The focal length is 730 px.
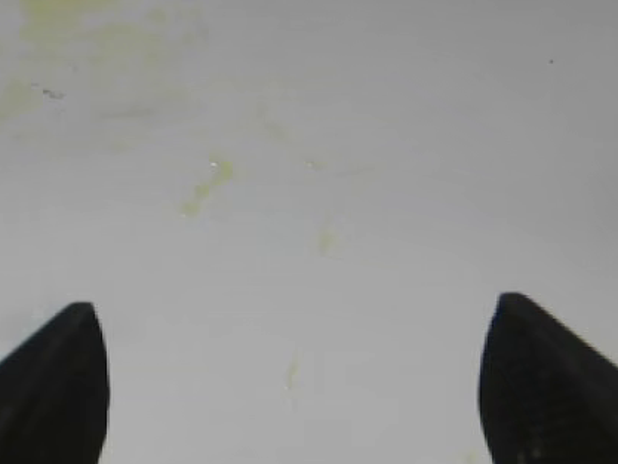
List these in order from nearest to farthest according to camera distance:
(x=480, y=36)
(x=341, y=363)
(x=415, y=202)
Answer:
(x=341, y=363) → (x=415, y=202) → (x=480, y=36)

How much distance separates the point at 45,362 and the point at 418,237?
30.8 cm

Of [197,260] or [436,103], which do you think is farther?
[436,103]

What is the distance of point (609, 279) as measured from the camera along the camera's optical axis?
0.384 m

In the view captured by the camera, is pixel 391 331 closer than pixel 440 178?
Yes

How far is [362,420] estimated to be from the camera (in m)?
0.328

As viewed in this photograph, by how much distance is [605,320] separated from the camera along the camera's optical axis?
370 mm

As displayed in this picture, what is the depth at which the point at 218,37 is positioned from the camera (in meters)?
0.473

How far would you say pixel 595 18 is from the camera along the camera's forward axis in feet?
1.701

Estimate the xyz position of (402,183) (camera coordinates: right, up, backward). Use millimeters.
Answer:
(53, 28, -411)

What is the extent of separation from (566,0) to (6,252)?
417 mm

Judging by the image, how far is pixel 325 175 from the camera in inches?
16.12

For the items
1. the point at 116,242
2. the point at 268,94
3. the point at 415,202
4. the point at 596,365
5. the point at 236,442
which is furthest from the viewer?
the point at 268,94

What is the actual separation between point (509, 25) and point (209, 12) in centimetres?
20.8

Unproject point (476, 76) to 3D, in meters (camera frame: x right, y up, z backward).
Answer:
(0.109, 0.101, -0.471)

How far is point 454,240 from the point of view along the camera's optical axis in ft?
1.282

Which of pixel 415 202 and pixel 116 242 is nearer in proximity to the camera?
pixel 116 242

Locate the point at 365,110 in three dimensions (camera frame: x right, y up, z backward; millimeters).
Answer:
(35, 75, -444)

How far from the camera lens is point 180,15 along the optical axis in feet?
1.586

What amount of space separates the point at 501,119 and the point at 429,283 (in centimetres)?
13.6

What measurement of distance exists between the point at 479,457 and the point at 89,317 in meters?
0.252

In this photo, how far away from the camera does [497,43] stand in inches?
19.40

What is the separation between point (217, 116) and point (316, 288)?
13.0 cm
